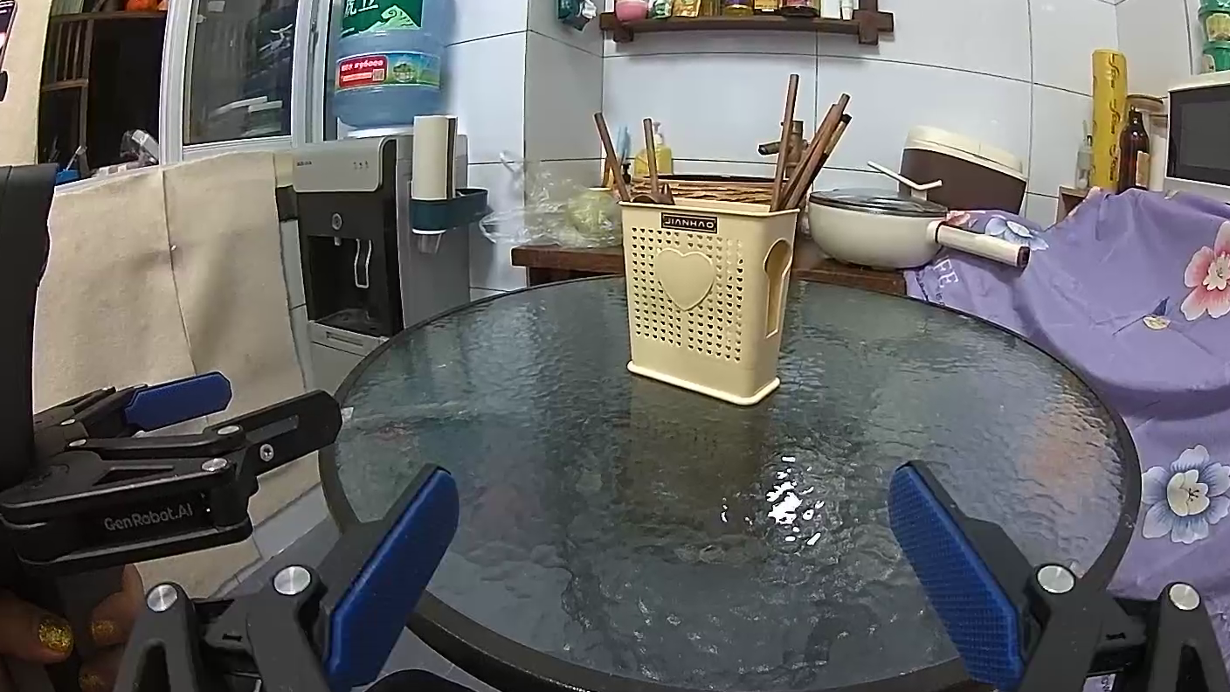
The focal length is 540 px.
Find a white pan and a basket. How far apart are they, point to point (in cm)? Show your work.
White pan: pixel (867, 229), depth ≈ 91.2 cm
Basket: pixel (707, 265), depth ≈ 41.9 cm
Offset across the image ≈ 34.4 cm
Depth offset = 91.2 − 41.9 = 49.3 cm
Distance = √(offset across the image² + depth offset²) = √(34.4² + 49.3²) = 60.1 cm
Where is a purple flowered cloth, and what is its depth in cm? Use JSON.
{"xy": [1119, 296], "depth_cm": 66.5}
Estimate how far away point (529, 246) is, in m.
1.117
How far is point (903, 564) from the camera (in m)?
0.245
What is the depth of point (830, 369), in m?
0.514
